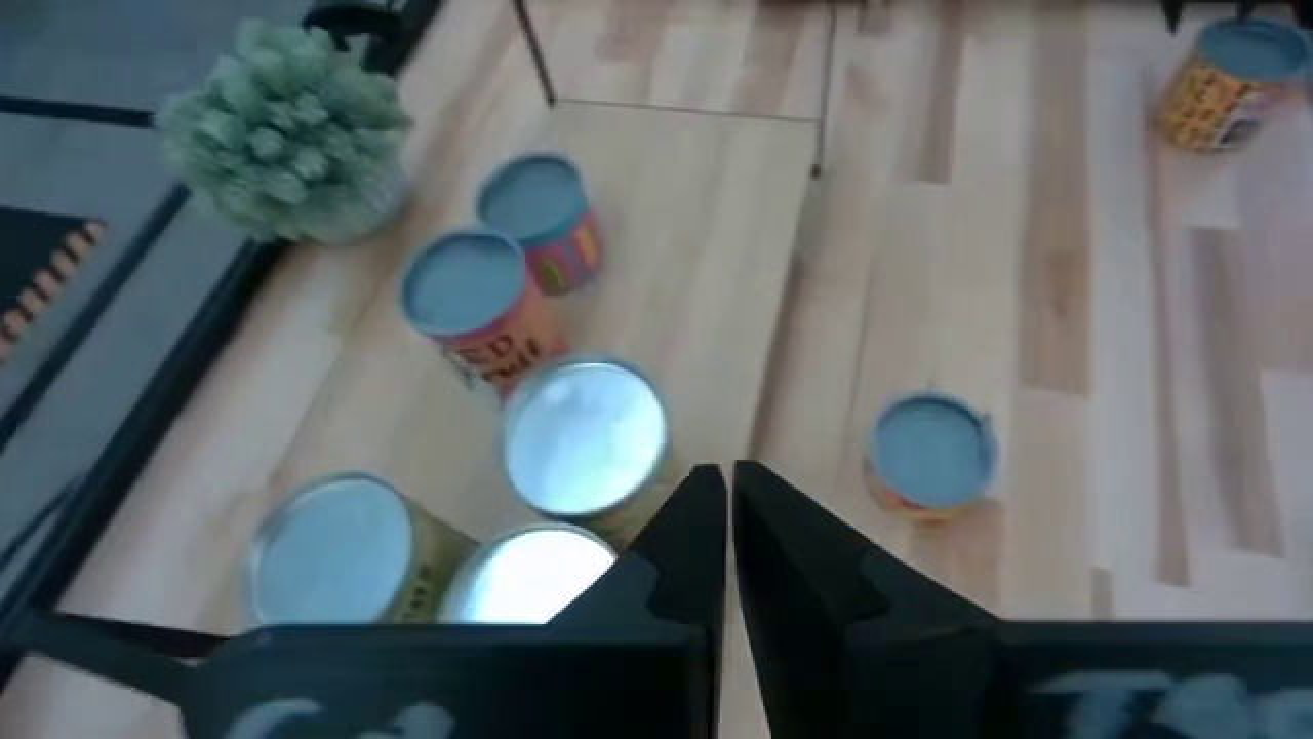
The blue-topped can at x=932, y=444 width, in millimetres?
Best guess: 64 millimetres.
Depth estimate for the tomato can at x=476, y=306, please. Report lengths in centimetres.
Depth: 32.1 centimetres.
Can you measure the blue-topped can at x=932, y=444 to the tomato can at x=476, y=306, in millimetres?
Around 248 millimetres.
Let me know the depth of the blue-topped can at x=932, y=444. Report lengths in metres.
Estimated at 0.358 metres.
